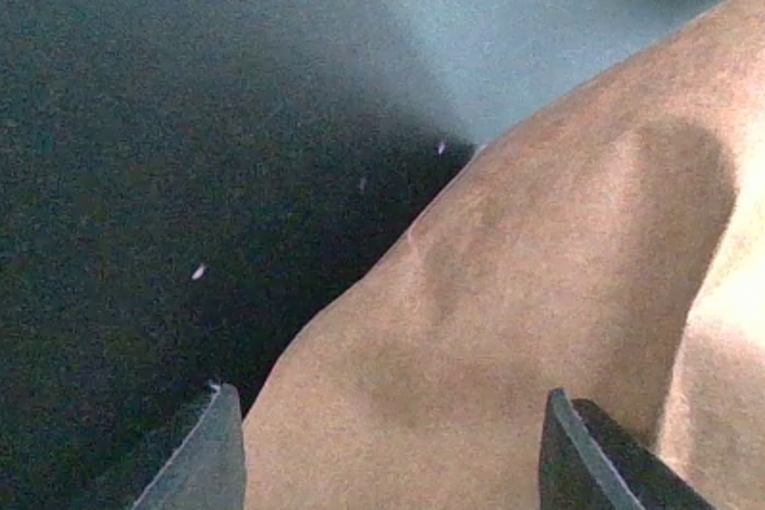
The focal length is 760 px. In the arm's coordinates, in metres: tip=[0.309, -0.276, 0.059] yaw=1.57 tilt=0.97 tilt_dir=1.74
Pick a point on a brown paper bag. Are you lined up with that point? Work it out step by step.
Brown paper bag: at (735, 244)
Going straight down, the gripper lands at: (140, 323)
Error right in the picture: about 0.031 m
Error up in the picture: about 0.023 m
Picture right, in the arm's axes = (cos(yaw), sin(yaw)) = (cos(1.57), sin(1.57)) = (0.001, 1.000)
Picture up, in the arm's axes = (-sin(yaw), cos(yaw)) = (-1.000, 0.001)
Move = error right * picture right + error up * picture up = 0.031 * (0.001, 1.000) + 0.023 * (-1.000, 0.001) = (-0.023, 0.031) m
Goal = tip + move = (0.309, -0.276) + (-0.023, 0.031) = (0.286, -0.245) m
Distance to move = sqrt((-0.023)^2 + 0.031^2) = 0.039 m
Lined up (within 0.02 m)? 0.039 >= 0.02, so no
